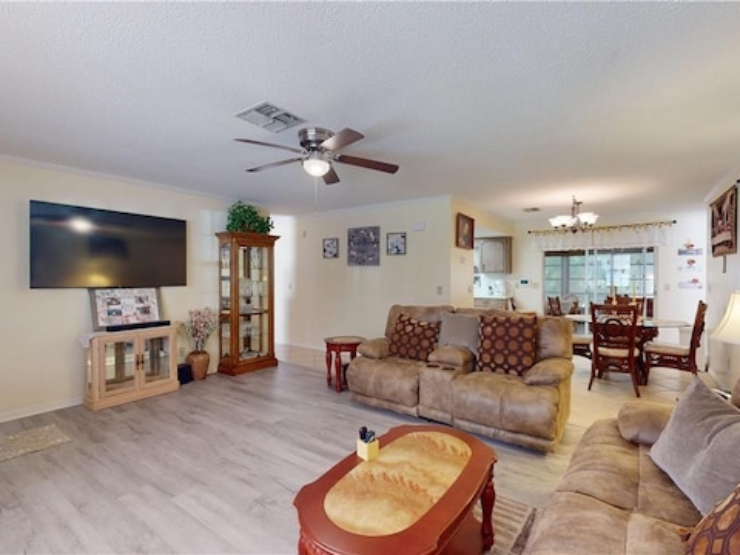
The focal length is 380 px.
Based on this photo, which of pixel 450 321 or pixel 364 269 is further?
pixel 364 269

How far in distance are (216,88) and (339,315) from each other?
435 centimetres

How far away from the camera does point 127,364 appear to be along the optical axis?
13.2 ft

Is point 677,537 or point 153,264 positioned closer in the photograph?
point 677,537

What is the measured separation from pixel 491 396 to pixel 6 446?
3676 millimetres

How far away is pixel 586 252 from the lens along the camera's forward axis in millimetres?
7232

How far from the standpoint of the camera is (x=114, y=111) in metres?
2.52

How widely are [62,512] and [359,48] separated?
289cm

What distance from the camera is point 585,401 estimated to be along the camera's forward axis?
3.88 meters

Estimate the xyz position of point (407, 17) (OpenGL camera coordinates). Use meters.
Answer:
(0.16, 1.08, -1.59)

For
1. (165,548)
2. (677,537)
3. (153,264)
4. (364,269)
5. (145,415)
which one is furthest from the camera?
(364,269)

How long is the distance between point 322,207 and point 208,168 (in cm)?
225

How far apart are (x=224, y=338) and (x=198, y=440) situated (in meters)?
2.34

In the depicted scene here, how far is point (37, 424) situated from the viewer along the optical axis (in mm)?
3328

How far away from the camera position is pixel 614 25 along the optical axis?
163 centimetres

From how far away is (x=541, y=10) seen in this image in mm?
1536

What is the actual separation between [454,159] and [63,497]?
3700 mm

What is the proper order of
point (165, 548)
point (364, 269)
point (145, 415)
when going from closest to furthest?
1. point (165, 548)
2. point (145, 415)
3. point (364, 269)

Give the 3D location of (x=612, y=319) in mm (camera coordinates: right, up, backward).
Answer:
(2788, -486, -4380)

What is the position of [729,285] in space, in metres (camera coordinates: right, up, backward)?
(3.58, -0.08, -3.78)

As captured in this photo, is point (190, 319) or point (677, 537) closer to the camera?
point (677, 537)

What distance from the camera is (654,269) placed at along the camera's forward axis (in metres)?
6.69

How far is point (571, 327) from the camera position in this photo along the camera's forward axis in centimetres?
331
